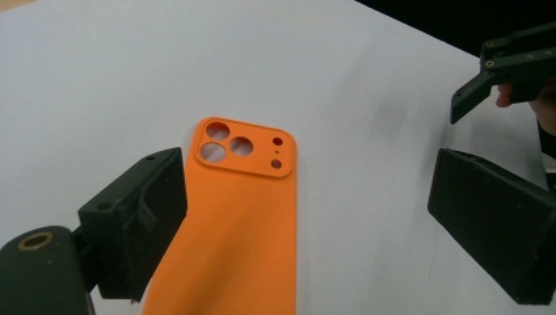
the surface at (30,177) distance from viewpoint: 0.17m
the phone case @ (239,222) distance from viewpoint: 0.17m
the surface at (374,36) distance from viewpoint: 0.36m
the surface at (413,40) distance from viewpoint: 0.38m
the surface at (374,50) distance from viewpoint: 0.34m
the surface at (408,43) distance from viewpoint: 0.37m
